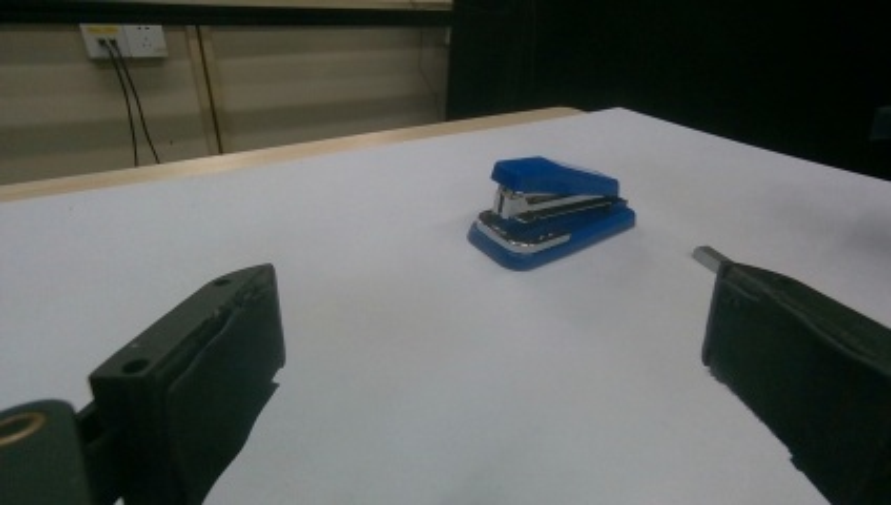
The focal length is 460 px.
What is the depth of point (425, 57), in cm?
174.1
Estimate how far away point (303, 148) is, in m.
0.510
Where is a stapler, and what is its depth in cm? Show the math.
Location: (557, 211)
Opposite edges: (541, 263), (567, 166)
Size in the image = √((567 - 541)² + (263 - 166)²) = 100 px
Actual size ≈ 6.7 cm
Depth = focal length × actual size / size in the image = 460 × 6.7 / 100 = 30.8 cm
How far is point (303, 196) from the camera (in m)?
0.359
